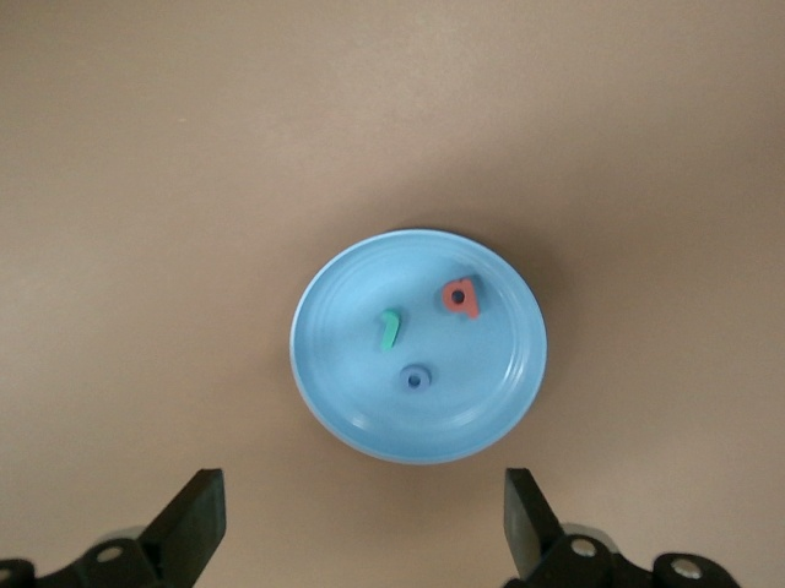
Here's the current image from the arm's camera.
The approach depth from the fingertips to the blue plate at pixel (331, 404) is about 226 mm.
To center on the blue plate at pixel (331, 404), the arm must translate left.
